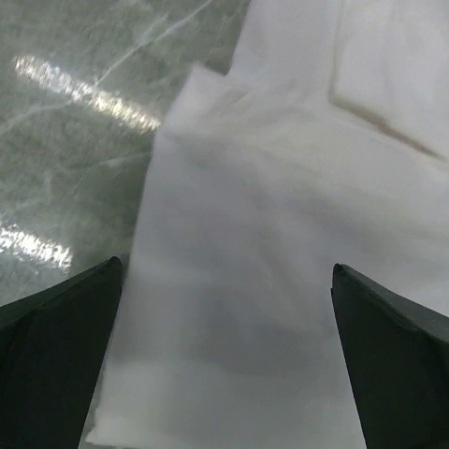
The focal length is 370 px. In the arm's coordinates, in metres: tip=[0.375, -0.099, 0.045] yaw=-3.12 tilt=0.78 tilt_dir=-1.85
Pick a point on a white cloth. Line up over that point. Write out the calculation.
White cloth: at (273, 186)
Going straight down, the gripper lands at: (211, 254)
Error right in the picture ≈ 0.030 m
Error up in the picture ≈ 0.033 m
Picture right, in the arm's axes = (cos(yaw), sin(yaw)) = (cos(-3.12), sin(-3.12)) = (-1.000, -0.022)
Picture up, in the arm's axes = (-sin(yaw), cos(yaw)) = (0.022, -1.000)
Move = error right * picture right + error up * picture up = 0.030 * (-1.000, -0.022) + 0.033 * (0.022, -1.000) = (-0.029, -0.034) m
Goal = tip + move = (0.375, -0.099) + (-0.029, -0.034) = (0.346, -0.133) m
Distance to move = sqrt((-0.029)^2 + (-0.034)^2) = 0.045 m
Lined up already (within 0.02 m)? 0.045 >= 0.02, so no
